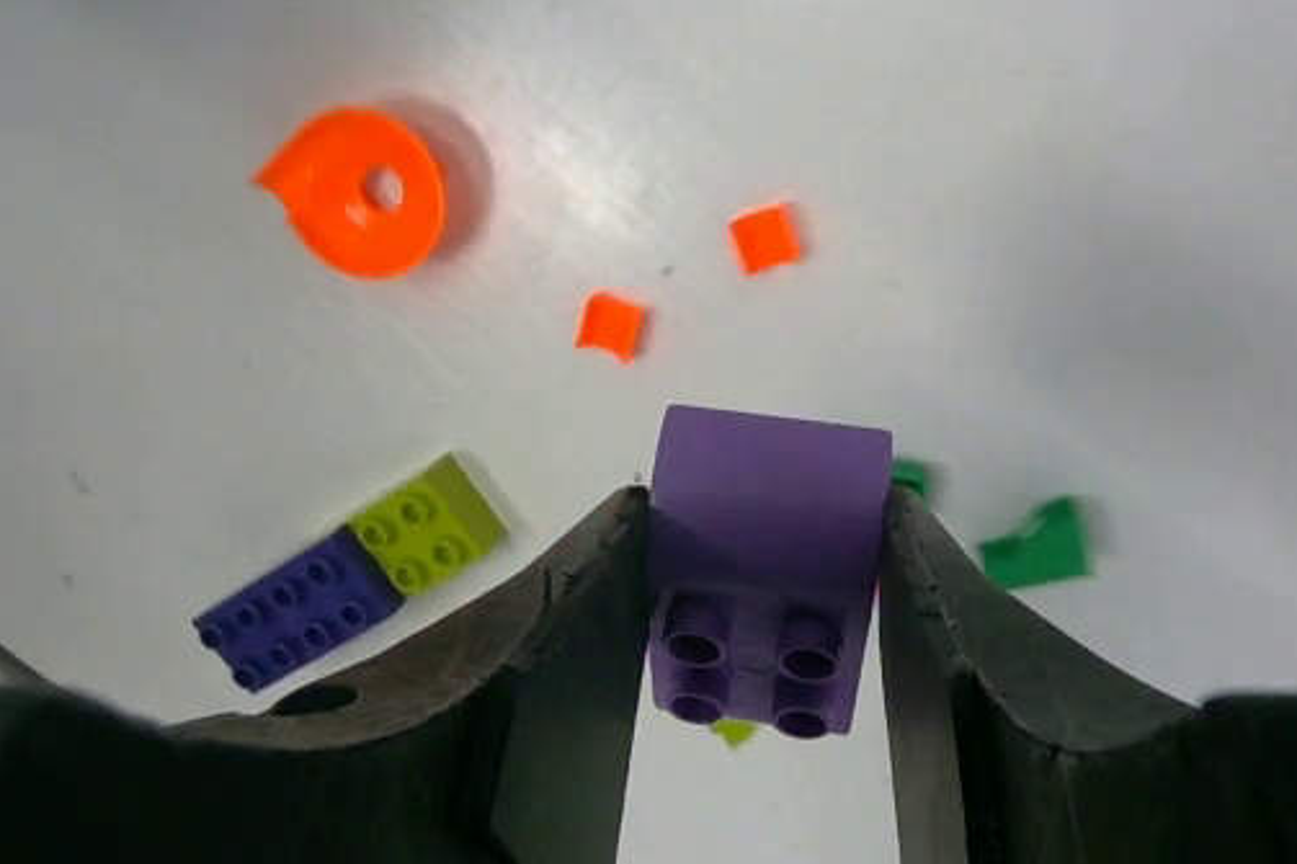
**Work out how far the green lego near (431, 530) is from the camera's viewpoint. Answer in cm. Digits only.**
30.7

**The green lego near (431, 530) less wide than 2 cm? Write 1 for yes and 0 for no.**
0

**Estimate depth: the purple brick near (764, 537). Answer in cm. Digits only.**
13.7

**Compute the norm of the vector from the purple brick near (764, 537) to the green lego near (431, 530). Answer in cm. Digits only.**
20.3

